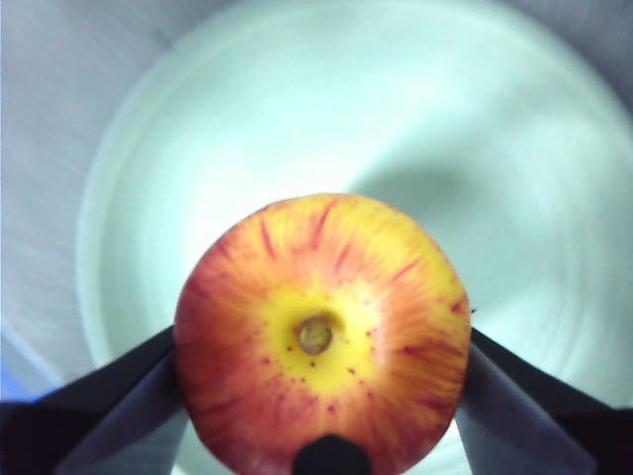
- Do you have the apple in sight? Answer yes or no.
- Yes.
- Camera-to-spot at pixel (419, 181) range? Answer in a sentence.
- The estimated depth of the spot at pixel (419, 181) from the camera is 16.8 cm.
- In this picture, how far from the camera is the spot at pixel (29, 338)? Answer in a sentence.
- The spot at pixel (29, 338) is at a depth of 21.0 cm.
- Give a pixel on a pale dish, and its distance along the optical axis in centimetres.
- (297, 109), 17.4 cm
